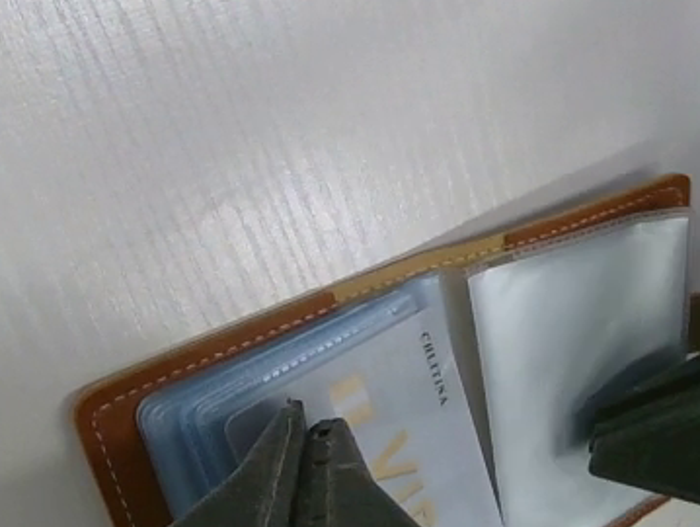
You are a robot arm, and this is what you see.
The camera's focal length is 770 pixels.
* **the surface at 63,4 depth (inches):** 5.1
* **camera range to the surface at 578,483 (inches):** 7.9
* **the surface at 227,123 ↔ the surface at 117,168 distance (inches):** 0.9
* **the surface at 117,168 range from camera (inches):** 5.4
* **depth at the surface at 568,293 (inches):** 7.4
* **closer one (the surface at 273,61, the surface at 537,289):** surface at 273,61
